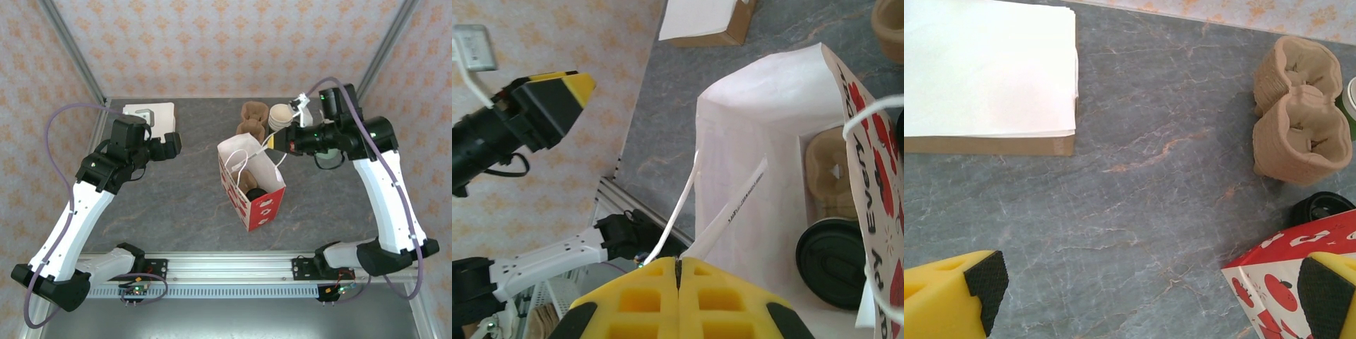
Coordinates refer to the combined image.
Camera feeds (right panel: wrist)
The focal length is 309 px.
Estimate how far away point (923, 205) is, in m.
0.355
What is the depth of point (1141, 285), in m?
0.373
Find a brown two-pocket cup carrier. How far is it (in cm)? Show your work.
Pixel: (1297, 112)
Edge pixels: (1255, 111), (1340, 111)
Apparent size = 1340 - 1255 = 85 px
Physical size ≈ 12.3 cm
Distance from the camera = focal length · physical size / apparent size = 309 · 12.3 / 85 = 44.7 cm
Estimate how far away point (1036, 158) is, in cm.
40.8
